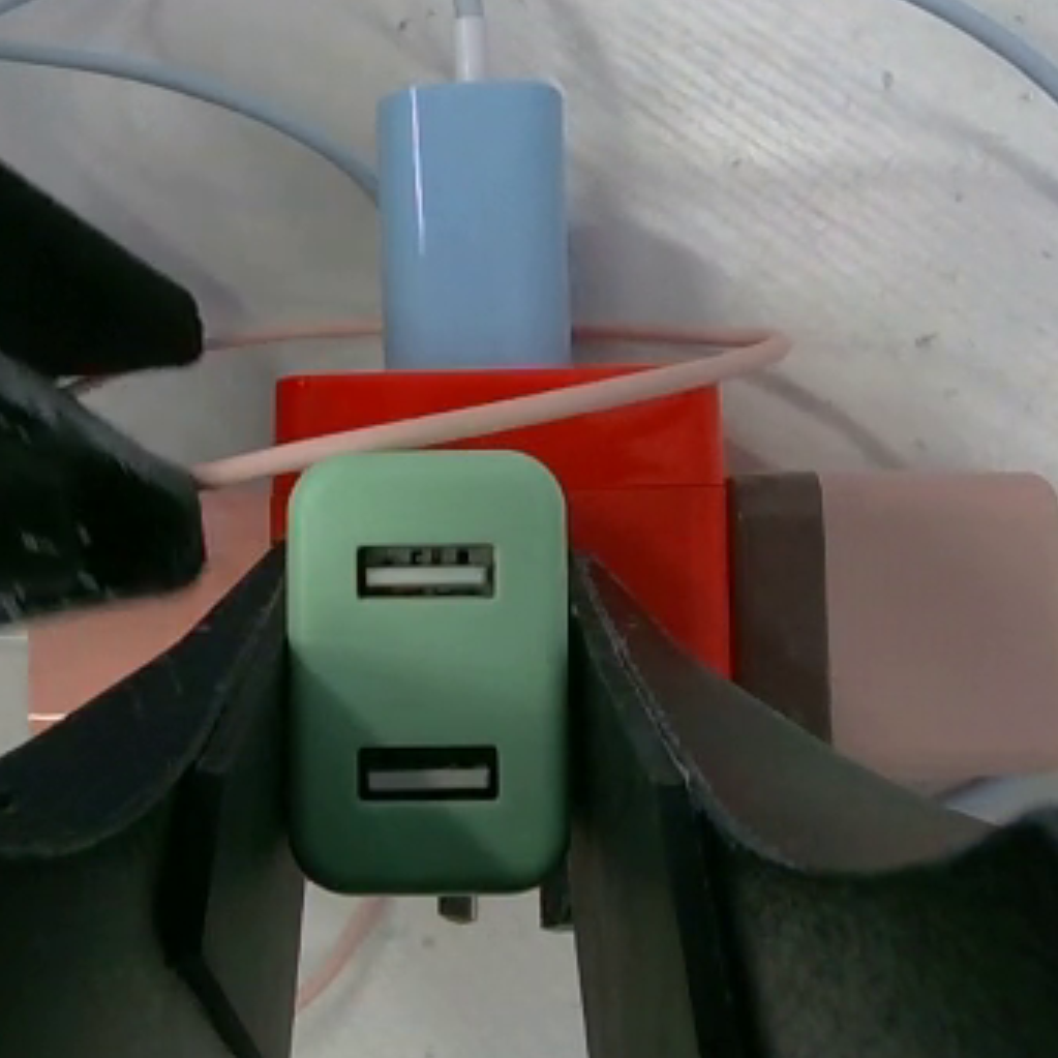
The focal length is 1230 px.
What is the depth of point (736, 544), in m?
0.162
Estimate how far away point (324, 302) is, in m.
0.246
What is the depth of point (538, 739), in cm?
8.8
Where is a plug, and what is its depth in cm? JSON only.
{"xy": [429, 560], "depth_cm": 11.2}
